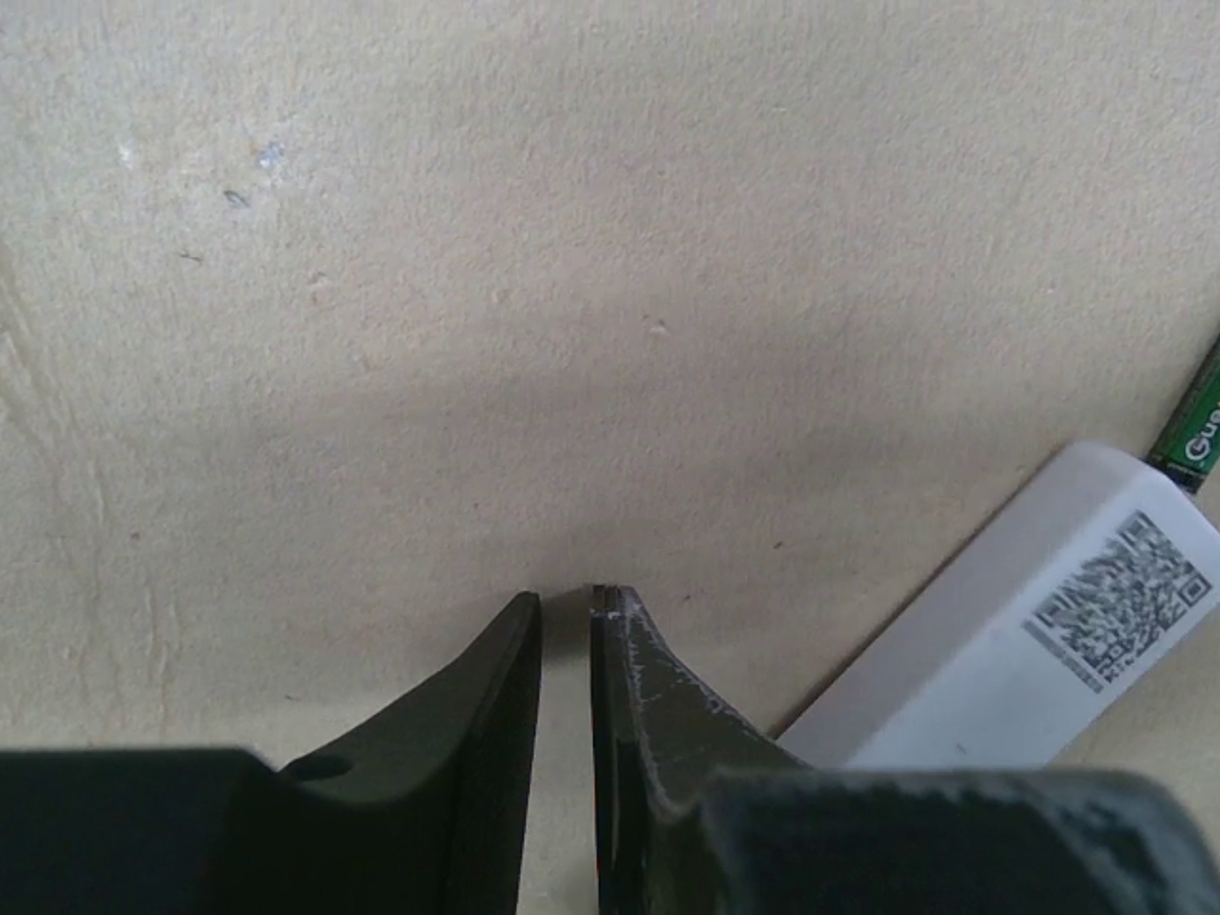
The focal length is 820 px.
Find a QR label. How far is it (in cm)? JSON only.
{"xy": [1133, 589], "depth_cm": 14.3}
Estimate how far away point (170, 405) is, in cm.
12.8
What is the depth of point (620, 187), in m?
0.127
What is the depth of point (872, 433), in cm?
14.8
